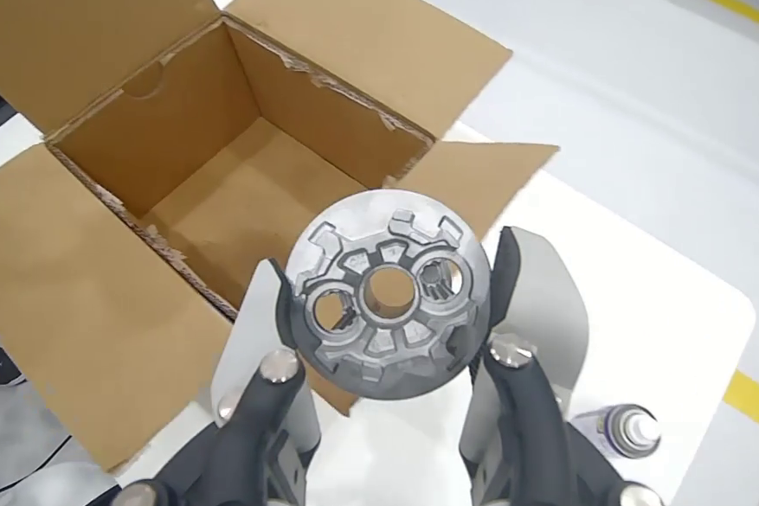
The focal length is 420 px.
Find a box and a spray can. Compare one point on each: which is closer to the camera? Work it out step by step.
Box: at (198, 132), depth ≈ 52.9 cm
Spray can: at (621, 431), depth ≈ 32.9 cm
Comparison: 32.9 < 52.9
Closer: spray can
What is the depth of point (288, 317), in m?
0.112
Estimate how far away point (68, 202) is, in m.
0.350
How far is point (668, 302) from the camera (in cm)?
47.7
